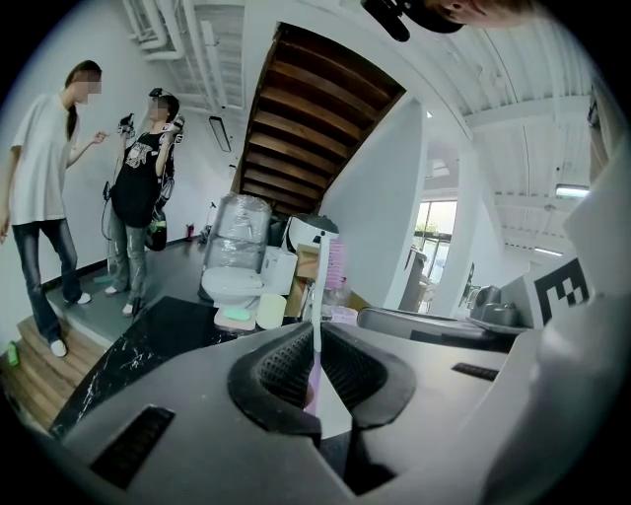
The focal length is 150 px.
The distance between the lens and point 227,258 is 1.29 m.
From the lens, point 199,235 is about 3.68 m away.
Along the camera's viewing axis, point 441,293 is 1.32 m out.
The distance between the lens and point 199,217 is 3.44 m.
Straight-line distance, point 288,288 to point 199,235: 4.08 m.
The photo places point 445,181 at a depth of 3.64 m.
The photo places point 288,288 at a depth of 1.20 m.
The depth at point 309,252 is 1.27 m.
